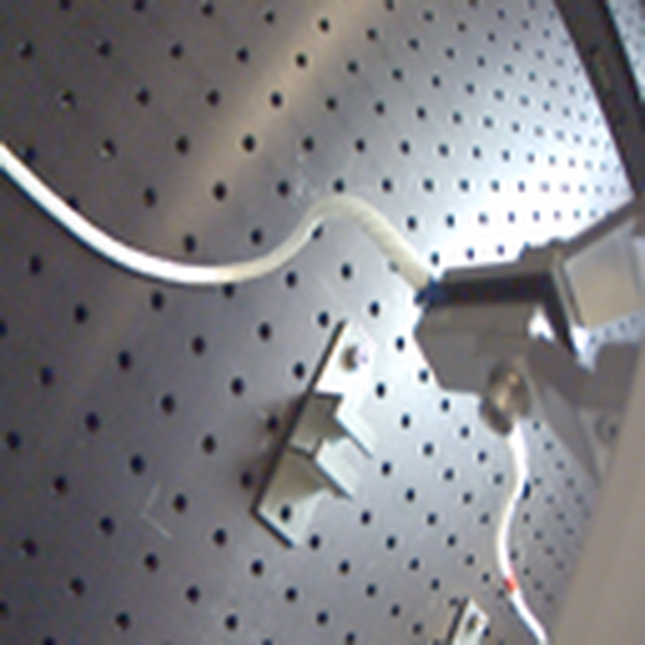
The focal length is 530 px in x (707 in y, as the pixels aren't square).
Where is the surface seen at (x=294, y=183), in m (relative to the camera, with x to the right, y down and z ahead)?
(-0.016, -0.054, 0.264)

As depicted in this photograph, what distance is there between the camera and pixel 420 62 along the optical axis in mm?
317

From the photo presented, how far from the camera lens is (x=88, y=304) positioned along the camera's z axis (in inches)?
8.06

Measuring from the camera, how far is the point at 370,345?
0.953 feet

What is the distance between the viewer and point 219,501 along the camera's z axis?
9.42 inches

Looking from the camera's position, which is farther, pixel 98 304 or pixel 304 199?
pixel 304 199

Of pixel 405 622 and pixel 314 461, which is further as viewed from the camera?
pixel 405 622

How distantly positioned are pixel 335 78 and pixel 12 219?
17.4cm

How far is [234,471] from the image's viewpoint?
0.244 m

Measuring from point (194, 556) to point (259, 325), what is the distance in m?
0.088

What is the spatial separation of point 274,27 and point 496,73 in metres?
0.189

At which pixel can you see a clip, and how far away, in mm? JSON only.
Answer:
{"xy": [314, 456], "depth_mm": 238}

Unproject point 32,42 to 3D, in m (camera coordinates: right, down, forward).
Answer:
(-0.124, -0.089, 0.187)

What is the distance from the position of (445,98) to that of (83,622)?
308 mm

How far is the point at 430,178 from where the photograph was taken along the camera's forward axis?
321 mm

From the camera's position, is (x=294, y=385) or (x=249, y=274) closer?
(x=249, y=274)

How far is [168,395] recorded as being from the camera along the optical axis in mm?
229

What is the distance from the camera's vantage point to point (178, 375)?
0.229 metres
